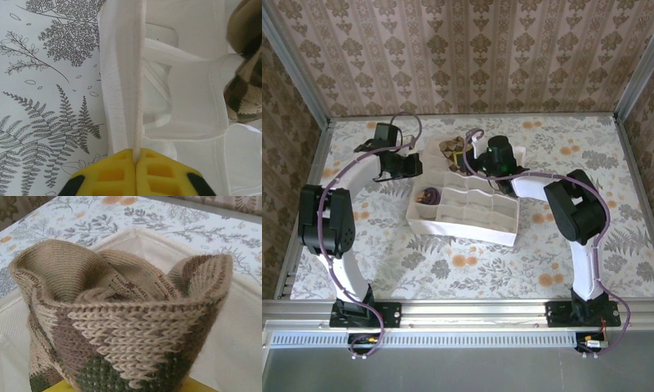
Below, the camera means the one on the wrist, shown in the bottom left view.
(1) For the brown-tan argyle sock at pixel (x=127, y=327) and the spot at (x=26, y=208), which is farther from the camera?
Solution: the spot at (x=26, y=208)
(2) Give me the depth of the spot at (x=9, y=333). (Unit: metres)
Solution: about 0.176 metres
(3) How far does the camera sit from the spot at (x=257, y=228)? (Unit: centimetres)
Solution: about 32.2 centimetres
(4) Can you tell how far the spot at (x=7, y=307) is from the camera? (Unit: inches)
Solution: about 6.9 inches
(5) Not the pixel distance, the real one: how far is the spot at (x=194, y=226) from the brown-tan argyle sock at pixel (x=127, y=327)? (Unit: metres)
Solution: about 0.332 metres
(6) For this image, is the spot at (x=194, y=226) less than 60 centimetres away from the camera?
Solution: yes
